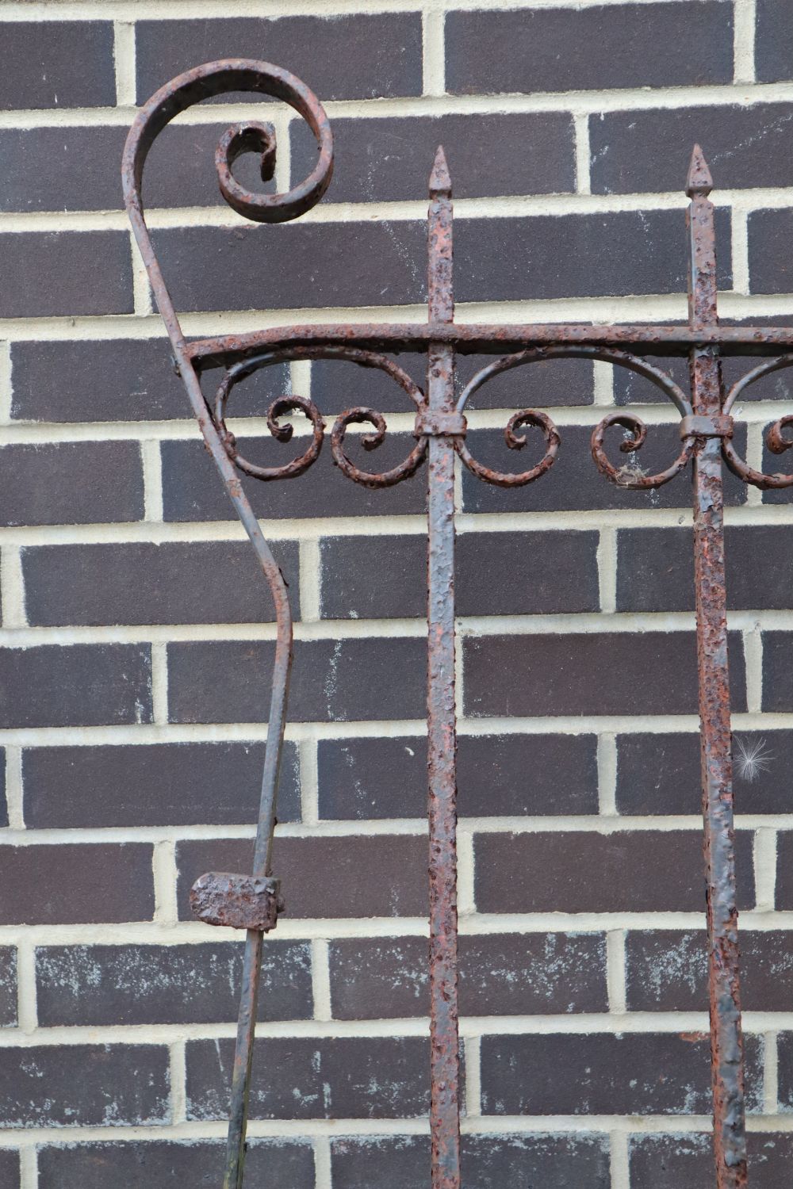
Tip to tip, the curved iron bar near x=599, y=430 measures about 0.180 m.
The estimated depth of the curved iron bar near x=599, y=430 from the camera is 1.019 m.
